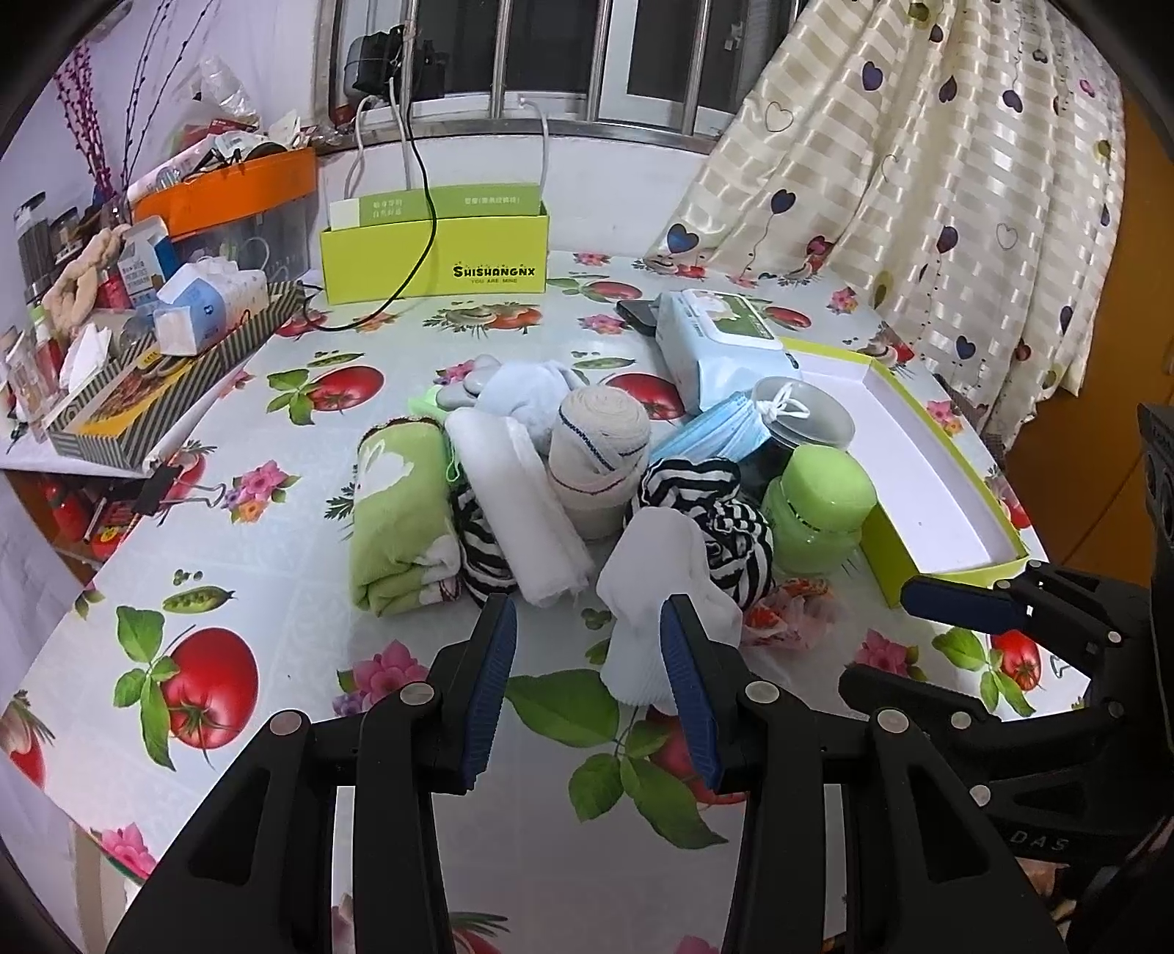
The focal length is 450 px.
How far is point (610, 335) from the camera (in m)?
0.420
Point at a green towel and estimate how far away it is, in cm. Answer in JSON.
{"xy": [400, 514], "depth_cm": 19.3}
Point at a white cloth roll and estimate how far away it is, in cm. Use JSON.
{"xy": [525, 500], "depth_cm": 20.1}
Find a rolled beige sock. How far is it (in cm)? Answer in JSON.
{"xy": [598, 453], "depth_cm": 19.0}
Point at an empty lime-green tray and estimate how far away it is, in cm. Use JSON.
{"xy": [933, 477], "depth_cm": 31.5}
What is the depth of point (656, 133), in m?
0.498
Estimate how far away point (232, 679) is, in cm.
15.3
